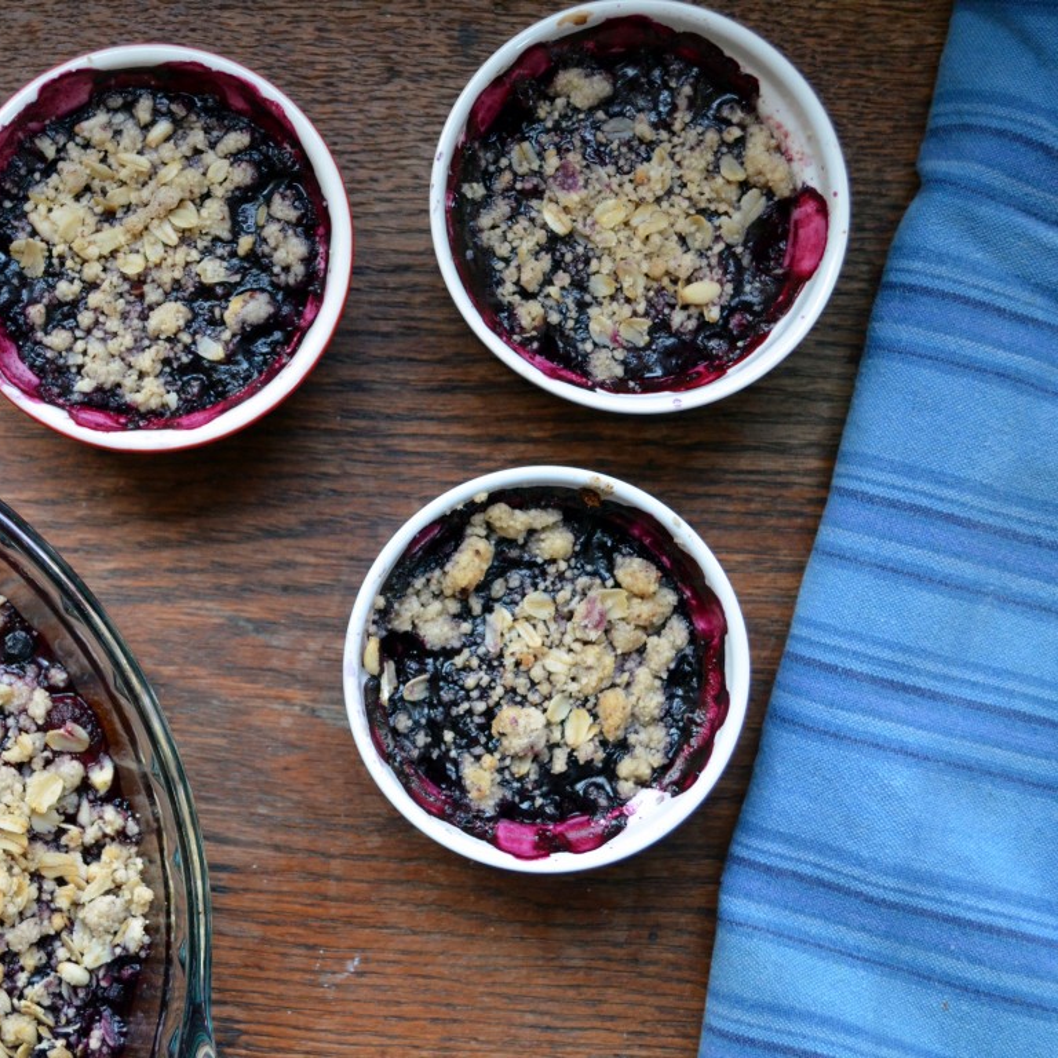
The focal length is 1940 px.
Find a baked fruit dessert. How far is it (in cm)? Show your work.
Location: (631, 211)
Endpoints: (518, 61), (741, 357)
Size in the image = √((741 − 518)² + (357 − 61)²) = 371 px
Real size ≈ 8.4 cm
Distance from the camera = focal length × real size ÷ size in the image = 1940 × 8.4 ÷ 371 = 43.9 cm
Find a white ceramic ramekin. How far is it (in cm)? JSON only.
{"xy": [309, 335], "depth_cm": 43.0}
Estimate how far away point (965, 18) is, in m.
0.437
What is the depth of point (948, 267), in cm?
43.5
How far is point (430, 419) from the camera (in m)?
0.448
